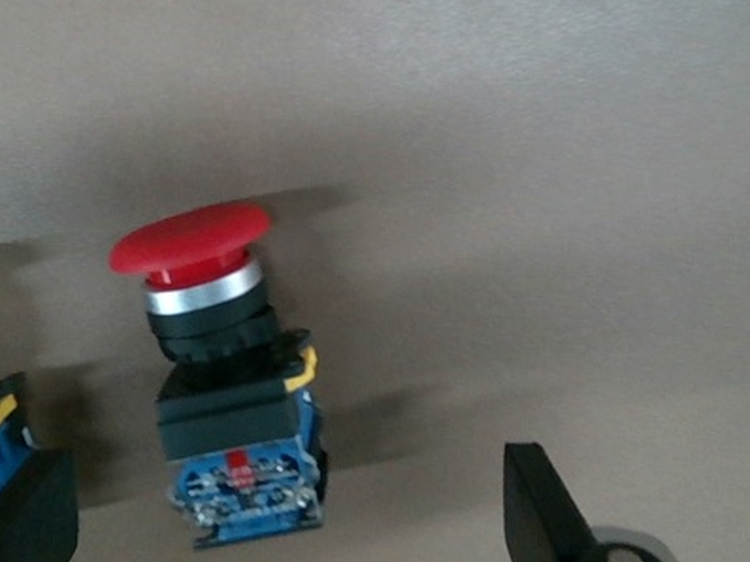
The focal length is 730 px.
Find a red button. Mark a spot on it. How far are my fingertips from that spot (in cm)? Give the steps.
Where the fingertips would meet: pixel (290, 459), depth ≈ 16.4 cm
Red button: pixel (193, 247), depth ≈ 17.3 cm
Forward = object depth − fingertip depth = 17.3 − 16.4 = 0.9 cm
Right of the fingertips ≈ -2.4 cm
Down from the fingertips ≈ -4.7 cm
Straight-line distance = √(forward² + right² + down²) = √(0.9² + (-2.4)² + (-4.7)²) = 5.4 cm
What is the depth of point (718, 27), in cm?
18.4
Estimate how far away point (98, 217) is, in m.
0.20
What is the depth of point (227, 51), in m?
0.19
